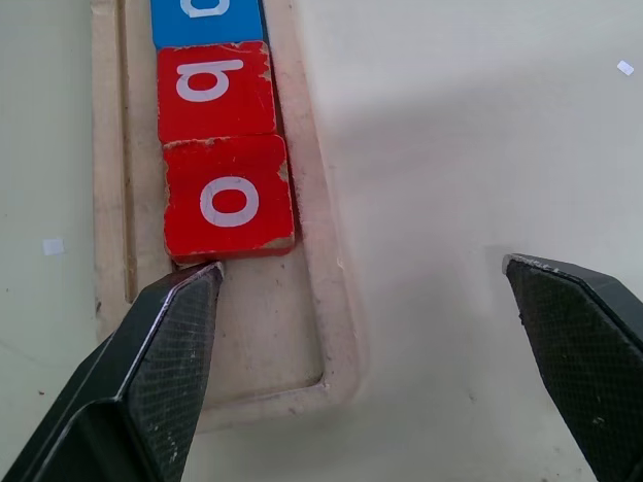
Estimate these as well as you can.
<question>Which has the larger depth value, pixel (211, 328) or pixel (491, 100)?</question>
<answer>pixel (491, 100)</answer>
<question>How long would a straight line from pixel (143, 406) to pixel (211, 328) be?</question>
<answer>around 35 mm</answer>
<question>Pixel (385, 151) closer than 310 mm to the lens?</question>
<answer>yes</answer>
